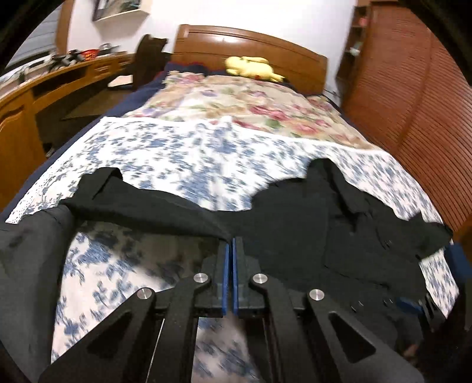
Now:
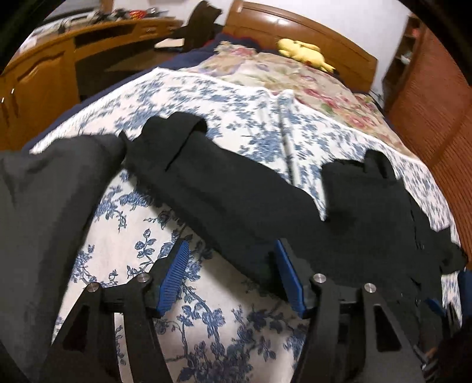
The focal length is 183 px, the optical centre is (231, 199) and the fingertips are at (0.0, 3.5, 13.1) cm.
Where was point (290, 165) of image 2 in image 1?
[215, 203]
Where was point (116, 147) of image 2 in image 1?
[68, 217]
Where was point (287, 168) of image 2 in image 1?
[213, 206]
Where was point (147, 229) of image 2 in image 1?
[99, 281]
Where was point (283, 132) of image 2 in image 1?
[213, 169]
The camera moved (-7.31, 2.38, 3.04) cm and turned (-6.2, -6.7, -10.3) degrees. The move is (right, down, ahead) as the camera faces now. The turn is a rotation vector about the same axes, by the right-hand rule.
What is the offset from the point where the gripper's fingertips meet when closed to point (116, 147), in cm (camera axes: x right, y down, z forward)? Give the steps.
Match in image 1: (68, 217)
Lens distortion: too large to triangulate
Depth by eye ≈ 16.8 cm
Right of the camera ≈ -12.7 cm
Down from the camera ≈ -5.8 cm
From the fingertips = (right, down, depth) - fingertips = (-12.7, -5.8, 16.8) - (0.0, 3.5, 13.1) = (-12.7, -9.3, 3.7) cm
Between the fingers? no
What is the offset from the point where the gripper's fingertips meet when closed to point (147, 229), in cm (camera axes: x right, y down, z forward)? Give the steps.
Match in image 1: (99, 281)
Lens distortion: too large to triangulate
Depth by eye ≈ 15.4 cm
Right of the camera ≈ -7.8 cm
Down from the camera ≈ 2.8 cm
From the fingertips = (right, down, depth) - fingertips = (-7.8, 2.8, 15.4) - (0.0, 3.5, 13.1) = (-7.8, -0.7, 2.3) cm
Between the fingers? no
